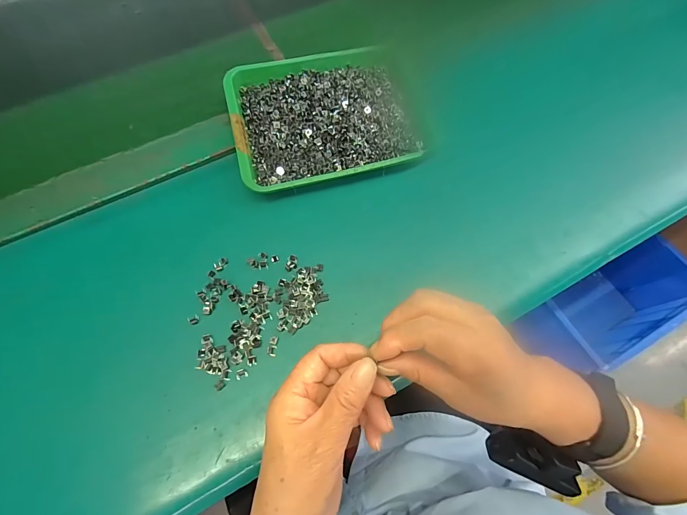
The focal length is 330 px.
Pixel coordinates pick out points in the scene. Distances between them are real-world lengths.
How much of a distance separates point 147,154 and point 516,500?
47.7 centimetres

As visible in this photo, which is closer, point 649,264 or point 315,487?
point 315,487

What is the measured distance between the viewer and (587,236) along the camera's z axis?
0.33 m

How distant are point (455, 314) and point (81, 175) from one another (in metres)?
0.41

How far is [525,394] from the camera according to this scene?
0.20 metres

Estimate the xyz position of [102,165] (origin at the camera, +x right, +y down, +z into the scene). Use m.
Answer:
(-0.274, -0.105, 0.378)

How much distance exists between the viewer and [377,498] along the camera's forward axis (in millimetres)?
358

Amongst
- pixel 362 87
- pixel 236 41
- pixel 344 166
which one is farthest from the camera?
pixel 236 41

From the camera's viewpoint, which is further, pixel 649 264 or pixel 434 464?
pixel 649 264

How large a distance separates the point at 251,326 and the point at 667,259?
1170mm

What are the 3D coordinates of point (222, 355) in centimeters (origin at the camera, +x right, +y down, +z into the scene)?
(-10.4, 8.4, 28.5)

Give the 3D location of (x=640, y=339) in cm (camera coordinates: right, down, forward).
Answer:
(73.2, 20.3, 82.3)

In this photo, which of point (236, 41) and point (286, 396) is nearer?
point (286, 396)

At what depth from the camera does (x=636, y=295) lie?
103.6 centimetres

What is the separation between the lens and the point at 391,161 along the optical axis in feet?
1.15

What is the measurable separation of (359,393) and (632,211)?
13.84 inches

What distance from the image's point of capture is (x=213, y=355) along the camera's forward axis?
0.28m

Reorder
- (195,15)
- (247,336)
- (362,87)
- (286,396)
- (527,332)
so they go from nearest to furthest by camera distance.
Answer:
(286,396) → (247,336) → (362,87) → (195,15) → (527,332)

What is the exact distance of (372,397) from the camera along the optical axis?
0.781ft

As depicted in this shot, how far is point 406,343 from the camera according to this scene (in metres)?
0.20

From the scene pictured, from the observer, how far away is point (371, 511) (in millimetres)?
343

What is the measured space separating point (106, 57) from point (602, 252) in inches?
26.36

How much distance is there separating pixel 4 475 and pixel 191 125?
0.39m
